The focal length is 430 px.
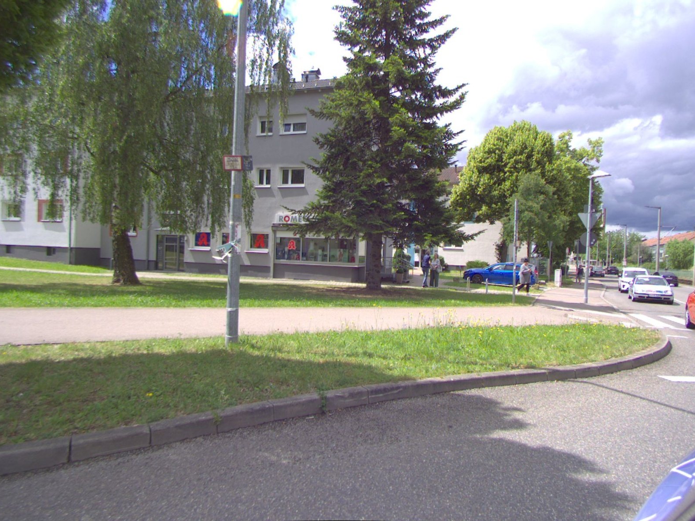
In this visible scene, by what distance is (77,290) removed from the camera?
38.7 ft

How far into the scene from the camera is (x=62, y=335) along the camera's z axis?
20.2 feet

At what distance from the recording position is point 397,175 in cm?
1626

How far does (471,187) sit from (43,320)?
36.1 m

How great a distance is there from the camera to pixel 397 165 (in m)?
15.8

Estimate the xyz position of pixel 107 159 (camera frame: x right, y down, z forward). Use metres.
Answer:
(-7.58, -3.04, 13.40)

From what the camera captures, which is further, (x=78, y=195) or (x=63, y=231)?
(x=63, y=231)

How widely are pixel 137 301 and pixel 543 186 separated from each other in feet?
106

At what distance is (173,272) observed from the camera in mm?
23478

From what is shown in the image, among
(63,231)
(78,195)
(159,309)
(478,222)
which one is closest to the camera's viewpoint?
(159,309)

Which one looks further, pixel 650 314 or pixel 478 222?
pixel 478 222

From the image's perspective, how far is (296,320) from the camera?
8522 mm

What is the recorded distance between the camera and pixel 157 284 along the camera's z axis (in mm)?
15584

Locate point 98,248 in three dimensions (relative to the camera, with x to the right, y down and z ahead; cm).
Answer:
(-1555, -72, 2666)

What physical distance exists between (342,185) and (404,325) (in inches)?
376

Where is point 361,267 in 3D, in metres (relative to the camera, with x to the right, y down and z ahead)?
(0.74, 0.37, 23.58)

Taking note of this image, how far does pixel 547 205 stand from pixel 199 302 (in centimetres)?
3131

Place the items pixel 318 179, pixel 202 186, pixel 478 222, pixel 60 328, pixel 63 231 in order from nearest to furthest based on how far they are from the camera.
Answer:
pixel 60 328
pixel 202 186
pixel 318 179
pixel 63 231
pixel 478 222

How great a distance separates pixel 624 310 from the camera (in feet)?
50.8

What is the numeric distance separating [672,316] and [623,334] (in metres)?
8.11

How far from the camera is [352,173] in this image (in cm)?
1754

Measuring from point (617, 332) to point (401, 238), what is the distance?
35.9 ft

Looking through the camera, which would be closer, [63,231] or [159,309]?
[159,309]
